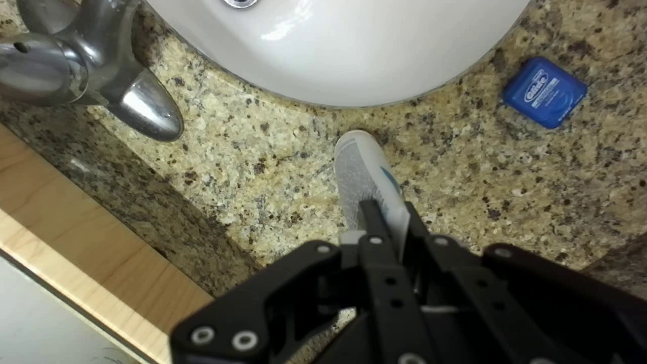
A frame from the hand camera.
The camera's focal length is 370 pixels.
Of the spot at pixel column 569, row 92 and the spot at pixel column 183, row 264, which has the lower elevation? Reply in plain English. Of the spot at pixel column 569, row 92 and the spot at pixel column 183, row 264, the spot at pixel column 569, row 92 is lower.
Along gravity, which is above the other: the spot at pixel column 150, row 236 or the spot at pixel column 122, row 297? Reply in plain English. Of the spot at pixel column 150, row 236 and the spot at pixel column 122, row 297, the spot at pixel column 122, row 297 is higher.
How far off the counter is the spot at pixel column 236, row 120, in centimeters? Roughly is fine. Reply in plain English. Measured up from the counter, the spot at pixel column 236, row 120 is at 0cm.
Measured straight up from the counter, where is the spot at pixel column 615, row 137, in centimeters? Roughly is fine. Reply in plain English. Relative to the counter, the height of the spot at pixel column 615, row 137 is 0cm.
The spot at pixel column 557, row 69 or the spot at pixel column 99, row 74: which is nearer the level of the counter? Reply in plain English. The one that's lower is the spot at pixel column 557, row 69.
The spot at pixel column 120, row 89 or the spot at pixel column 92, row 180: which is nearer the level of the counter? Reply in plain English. The one that's lower is the spot at pixel column 120, row 89.
